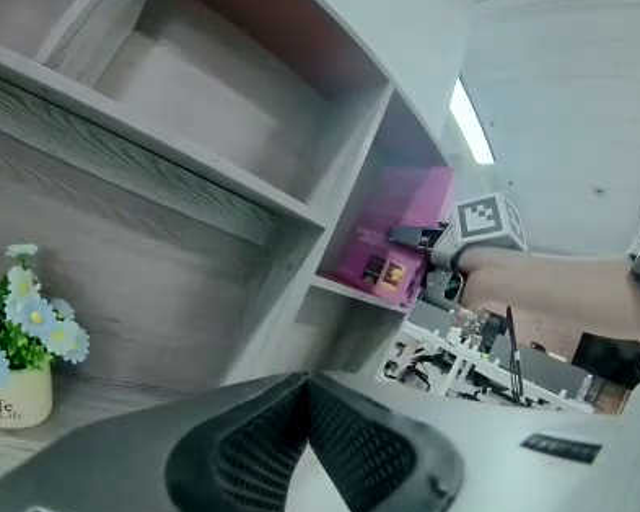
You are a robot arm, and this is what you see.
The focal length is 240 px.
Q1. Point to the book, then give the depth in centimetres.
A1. <414, 196>, 41 cm

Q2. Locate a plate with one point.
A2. I can't see the plate here.

